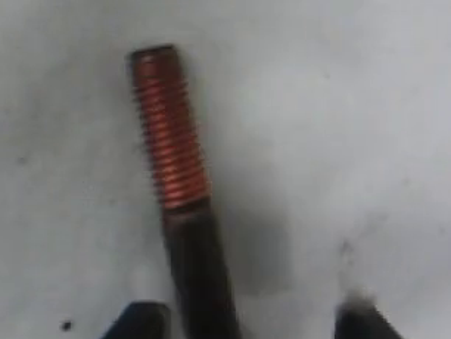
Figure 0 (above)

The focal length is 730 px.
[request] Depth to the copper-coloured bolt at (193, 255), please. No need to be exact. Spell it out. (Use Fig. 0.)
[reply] One hundred twenty-one millimetres.
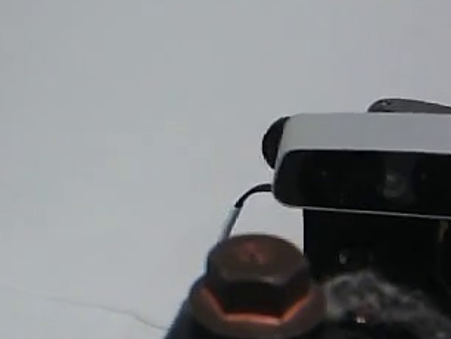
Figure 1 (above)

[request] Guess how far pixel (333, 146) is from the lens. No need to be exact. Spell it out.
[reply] Two hundred sixteen millimetres.
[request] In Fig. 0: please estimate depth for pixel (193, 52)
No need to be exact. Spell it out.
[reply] One hundred twenty-four millimetres.
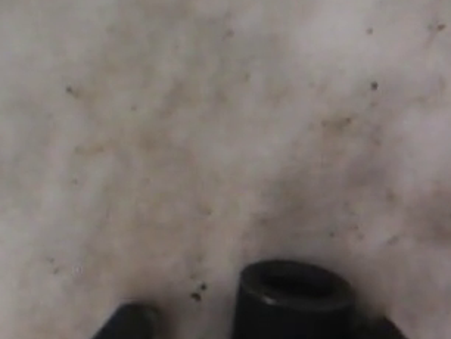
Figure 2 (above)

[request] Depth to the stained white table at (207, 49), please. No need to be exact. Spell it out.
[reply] One hundred eight millimetres.
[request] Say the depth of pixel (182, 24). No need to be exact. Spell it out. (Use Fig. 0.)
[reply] One hundred twenty-two millimetres.
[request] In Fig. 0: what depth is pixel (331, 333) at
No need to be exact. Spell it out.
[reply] One hundred forty-two millimetres.
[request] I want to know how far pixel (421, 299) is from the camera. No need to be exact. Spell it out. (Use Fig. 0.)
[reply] One hundred forty-seven millimetres.
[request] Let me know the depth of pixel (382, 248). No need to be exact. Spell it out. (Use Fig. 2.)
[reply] One hundred eighteen millimetres.
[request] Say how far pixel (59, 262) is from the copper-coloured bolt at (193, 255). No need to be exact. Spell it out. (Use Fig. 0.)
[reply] Twenty-three millimetres.
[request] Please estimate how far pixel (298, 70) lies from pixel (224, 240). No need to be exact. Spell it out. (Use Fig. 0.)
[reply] Thirty-four millimetres.
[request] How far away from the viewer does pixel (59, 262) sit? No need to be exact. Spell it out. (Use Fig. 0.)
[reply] One hundred twenty-three millimetres.
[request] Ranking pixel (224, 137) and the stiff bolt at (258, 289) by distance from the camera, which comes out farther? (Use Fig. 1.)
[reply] Pixel (224, 137).
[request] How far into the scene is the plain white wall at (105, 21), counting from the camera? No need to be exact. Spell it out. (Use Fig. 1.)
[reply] Six hundred millimetres.
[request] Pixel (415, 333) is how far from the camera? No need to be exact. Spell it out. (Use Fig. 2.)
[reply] One hundred twenty-two millimetres.
